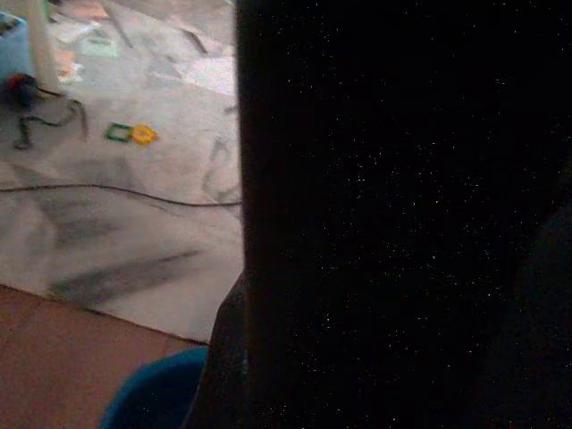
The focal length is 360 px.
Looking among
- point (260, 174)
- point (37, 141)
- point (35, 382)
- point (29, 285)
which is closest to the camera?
point (260, 174)

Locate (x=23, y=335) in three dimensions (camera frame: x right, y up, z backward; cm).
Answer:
(-50.1, -23.8, -68.8)

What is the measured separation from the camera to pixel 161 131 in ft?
3.646

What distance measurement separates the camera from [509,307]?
60 mm

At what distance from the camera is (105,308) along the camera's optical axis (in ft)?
2.473

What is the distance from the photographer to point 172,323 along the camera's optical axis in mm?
768

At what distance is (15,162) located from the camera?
910 millimetres

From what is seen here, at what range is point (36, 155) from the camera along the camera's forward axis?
0.938 meters

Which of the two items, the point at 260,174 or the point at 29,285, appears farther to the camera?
the point at 29,285

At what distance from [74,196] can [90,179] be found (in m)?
0.064

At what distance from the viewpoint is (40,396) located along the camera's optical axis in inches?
24.96

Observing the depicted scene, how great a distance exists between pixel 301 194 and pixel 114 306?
0.824 meters

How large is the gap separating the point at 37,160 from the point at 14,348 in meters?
0.482

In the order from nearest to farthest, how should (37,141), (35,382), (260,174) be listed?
(260,174)
(35,382)
(37,141)

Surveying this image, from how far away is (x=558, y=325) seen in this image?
0.199 ft

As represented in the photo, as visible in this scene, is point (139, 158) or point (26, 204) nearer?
point (26, 204)

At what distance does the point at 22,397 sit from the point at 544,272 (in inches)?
32.18

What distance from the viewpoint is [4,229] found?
80.7 centimetres

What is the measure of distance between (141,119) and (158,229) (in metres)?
0.423

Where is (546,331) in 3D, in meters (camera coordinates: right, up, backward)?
(0.043, -0.020, -0.061)

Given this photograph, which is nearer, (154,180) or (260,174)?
(260,174)

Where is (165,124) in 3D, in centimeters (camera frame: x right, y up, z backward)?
(-38.2, 26.9, -113.8)

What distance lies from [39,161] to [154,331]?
55.1cm
